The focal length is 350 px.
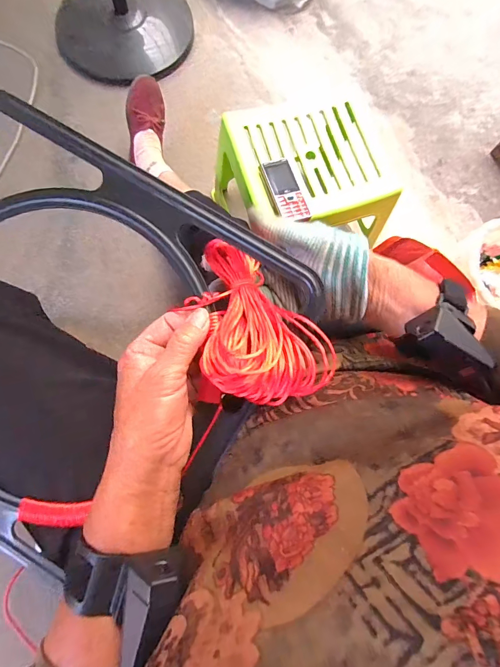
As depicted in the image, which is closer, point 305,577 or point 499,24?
point 305,577

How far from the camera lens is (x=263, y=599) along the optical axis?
0.534 feet

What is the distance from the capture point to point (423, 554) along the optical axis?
0.470 feet

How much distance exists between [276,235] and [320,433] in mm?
163

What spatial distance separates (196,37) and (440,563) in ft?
4.29

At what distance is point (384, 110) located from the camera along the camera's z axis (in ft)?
3.34

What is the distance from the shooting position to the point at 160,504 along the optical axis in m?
0.25

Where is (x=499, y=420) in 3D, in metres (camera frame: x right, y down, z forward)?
(0.130, 0.045, 0.182)

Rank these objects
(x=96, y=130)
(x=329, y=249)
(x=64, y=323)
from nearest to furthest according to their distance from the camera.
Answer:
(x=329, y=249)
(x=64, y=323)
(x=96, y=130)

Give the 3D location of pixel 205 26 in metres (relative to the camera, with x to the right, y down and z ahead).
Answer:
(-0.127, -0.883, 1.004)

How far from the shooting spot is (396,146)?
39.66 inches

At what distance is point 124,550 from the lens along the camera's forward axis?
22.5 cm

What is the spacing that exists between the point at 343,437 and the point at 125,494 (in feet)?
0.48

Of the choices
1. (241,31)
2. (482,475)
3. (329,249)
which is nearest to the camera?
(482,475)

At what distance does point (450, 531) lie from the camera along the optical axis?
143mm

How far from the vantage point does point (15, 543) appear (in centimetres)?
29.7

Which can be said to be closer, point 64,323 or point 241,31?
point 64,323

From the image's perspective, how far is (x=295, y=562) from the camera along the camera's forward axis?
168 mm

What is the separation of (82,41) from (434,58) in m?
1.02

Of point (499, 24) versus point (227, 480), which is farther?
point (499, 24)

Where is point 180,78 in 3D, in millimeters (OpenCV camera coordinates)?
(-201, -736, 1006)

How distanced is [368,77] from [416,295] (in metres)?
1.05

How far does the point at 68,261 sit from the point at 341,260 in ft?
2.66
